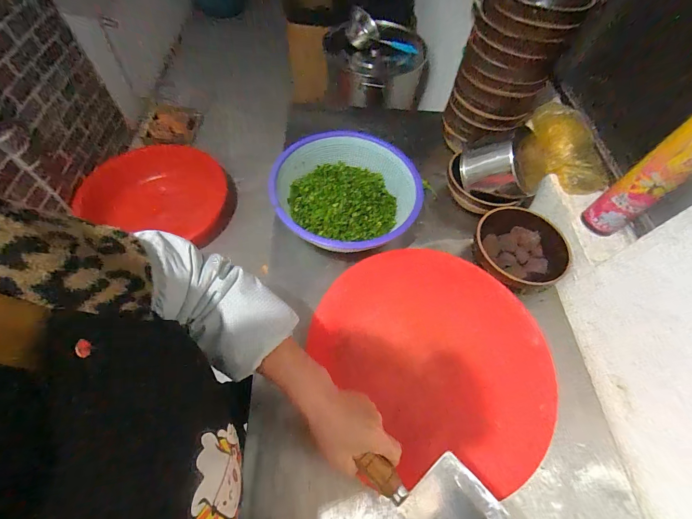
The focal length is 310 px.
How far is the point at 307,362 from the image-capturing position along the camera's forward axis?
1.203ft

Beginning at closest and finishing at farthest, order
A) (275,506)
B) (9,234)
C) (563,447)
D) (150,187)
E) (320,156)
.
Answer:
1. (9,234)
2. (275,506)
3. (563,447)
4. (320,156)
5. (150,187)

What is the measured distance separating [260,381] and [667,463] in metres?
0.60

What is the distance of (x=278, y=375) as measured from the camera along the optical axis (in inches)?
14.29

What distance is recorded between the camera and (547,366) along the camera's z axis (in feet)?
1.69

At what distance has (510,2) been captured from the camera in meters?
0.55

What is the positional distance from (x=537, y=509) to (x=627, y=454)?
0.584 ft

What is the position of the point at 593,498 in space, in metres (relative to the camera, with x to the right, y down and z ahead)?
(0.376, 0.362, 0.471)

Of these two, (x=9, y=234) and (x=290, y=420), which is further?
(x=290, y=420)

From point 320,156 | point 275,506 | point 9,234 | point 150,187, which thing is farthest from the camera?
point 150,187

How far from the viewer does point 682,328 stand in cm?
43.0

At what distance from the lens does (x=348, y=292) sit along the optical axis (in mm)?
552

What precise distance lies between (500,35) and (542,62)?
10.0 centimetres

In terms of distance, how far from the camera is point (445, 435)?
45.0 centimetres

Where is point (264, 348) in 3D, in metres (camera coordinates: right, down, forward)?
(-0.091, 0.099, 0.348)

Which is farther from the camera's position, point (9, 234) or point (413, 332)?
point (413, 332)

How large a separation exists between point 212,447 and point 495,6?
770 mm

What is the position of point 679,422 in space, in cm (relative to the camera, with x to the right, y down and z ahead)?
(45.2, 22.0, 42.0)

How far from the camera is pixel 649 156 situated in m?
0.47

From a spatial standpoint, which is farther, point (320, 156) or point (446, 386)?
point (320, 156)

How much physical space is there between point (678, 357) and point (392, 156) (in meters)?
0.59

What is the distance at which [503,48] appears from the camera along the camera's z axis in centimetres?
61.0

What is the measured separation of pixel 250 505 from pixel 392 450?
0.26 m
